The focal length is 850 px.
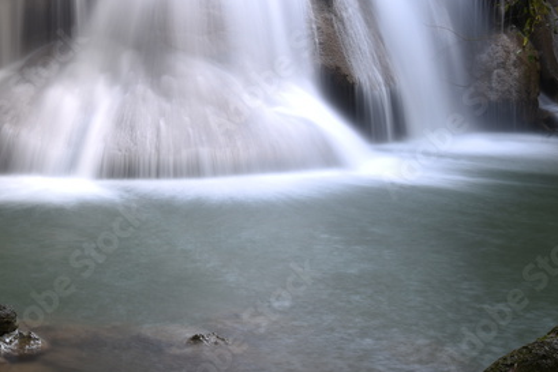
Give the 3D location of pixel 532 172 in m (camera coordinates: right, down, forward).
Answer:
(3.12, -0.20, 11.35)

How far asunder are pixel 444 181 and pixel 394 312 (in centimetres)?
477

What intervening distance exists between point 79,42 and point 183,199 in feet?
13.3

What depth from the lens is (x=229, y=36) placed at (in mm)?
12032

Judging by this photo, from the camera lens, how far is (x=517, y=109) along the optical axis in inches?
595

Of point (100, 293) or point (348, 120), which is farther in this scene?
point (348, 120)

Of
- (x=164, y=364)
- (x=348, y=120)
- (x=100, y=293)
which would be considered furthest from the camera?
(x=348, y=120)

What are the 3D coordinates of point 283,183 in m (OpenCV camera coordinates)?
(0.03, -0.04, 9.84)

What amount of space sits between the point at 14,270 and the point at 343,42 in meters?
7.74

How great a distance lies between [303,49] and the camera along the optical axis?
1238cm

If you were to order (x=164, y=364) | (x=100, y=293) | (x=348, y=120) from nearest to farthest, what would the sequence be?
(x=164, y=364) → (x=100, y=293) → (x=348, y=120)

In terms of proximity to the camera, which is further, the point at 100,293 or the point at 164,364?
the point at 100,293

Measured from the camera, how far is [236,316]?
5.67 m

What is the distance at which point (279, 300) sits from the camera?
6.08m

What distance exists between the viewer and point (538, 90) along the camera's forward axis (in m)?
15.6

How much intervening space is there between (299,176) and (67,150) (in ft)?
9.15

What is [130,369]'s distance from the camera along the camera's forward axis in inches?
184

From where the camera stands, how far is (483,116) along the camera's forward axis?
588 inches

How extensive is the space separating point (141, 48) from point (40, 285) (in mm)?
6139

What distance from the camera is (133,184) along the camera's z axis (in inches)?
374

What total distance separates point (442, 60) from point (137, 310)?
10183mm

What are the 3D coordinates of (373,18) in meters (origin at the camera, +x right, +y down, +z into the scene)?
(1.49, -2.71, 13.89)
